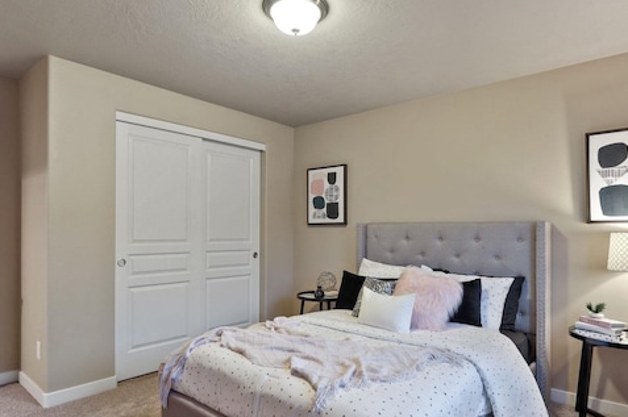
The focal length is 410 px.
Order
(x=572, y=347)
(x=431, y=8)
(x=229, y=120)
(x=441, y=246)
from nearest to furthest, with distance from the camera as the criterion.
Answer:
(x=431, y=8) < (x=572, y=347) < (x=441, y=246) < (x=229, y=120)

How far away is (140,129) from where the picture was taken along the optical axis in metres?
3.49

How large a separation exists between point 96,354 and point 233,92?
2.40 m

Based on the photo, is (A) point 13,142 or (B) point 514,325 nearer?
(B) point 514,325

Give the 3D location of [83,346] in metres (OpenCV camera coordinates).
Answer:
(-1.72, 1.04, 3.02)

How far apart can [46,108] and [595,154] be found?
3.84 metres

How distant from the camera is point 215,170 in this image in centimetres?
405

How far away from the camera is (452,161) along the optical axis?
3.50 m

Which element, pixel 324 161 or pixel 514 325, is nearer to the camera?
pixel 514 325

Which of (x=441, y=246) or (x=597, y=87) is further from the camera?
(x=441, y=246)

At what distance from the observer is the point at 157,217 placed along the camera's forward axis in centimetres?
356

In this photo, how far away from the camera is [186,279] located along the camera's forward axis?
3.75 m

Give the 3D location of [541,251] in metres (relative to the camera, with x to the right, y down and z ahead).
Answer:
(1.62, 0.31, 2.83)

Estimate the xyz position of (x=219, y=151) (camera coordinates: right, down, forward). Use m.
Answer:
(-0.93, -0.55, 4.10)

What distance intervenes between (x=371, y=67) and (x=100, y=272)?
2.57 meters

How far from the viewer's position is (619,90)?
8.99 ft

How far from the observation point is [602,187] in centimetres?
271

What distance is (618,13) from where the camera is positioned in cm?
226

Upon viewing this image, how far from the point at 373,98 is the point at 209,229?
77.7 inches

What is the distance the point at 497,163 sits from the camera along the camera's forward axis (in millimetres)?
3247

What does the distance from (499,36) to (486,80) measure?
0.77m

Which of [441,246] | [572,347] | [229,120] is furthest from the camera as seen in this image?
[229,120]

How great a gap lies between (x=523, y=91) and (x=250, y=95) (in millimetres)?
2245
